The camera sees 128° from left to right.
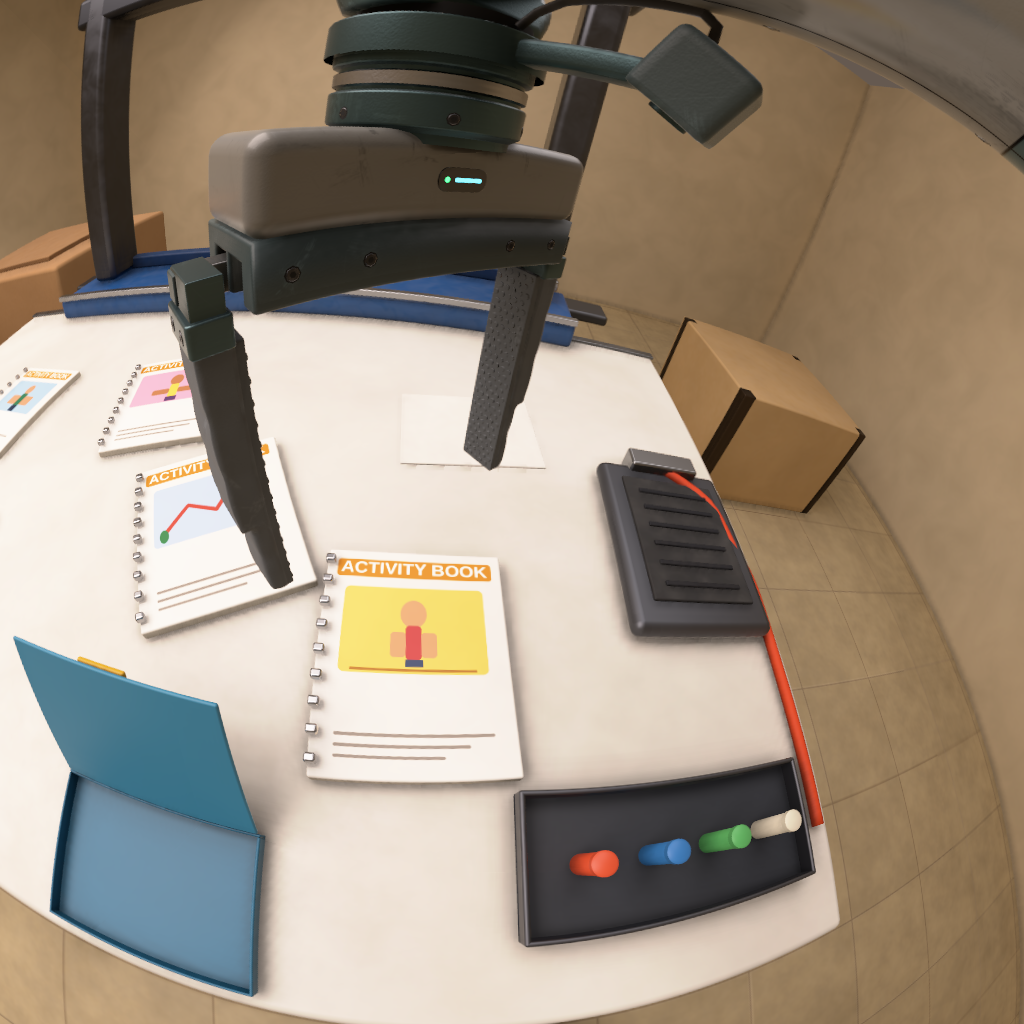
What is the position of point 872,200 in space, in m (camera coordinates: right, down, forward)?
(2.714, -2.345, 2.111)

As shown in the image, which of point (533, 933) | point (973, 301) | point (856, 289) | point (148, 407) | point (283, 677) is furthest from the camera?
point (856, 289)

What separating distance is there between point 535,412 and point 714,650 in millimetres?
497

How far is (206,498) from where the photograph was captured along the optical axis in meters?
0.51

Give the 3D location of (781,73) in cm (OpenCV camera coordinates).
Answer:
(202.3, -329.1, 185.9)

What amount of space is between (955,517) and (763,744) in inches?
100.44

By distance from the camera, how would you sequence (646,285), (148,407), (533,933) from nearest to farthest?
(533,933) → (148,407) → (646,285)

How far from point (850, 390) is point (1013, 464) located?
4.710 feet

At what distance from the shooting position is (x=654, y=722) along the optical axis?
1.481 feet

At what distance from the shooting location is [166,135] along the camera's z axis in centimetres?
198.6

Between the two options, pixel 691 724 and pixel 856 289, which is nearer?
pixel 691 724

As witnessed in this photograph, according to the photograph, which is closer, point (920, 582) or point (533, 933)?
point (533, 933)

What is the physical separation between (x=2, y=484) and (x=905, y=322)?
4002mm

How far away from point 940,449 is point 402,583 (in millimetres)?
3006

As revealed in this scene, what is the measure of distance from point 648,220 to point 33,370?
12.193 ft

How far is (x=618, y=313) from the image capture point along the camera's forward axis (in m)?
3.41

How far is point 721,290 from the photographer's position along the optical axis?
334.6 cm

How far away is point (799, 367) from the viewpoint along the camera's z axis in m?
2.07

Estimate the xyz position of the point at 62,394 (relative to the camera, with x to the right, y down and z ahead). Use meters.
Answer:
(-0.914, -0.239, 0.589)

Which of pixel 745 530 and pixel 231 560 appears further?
pixel 745 530

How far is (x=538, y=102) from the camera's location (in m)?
2.27

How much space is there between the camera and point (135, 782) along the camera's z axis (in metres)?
0.25

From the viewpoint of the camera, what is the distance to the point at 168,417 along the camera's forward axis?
0.59m
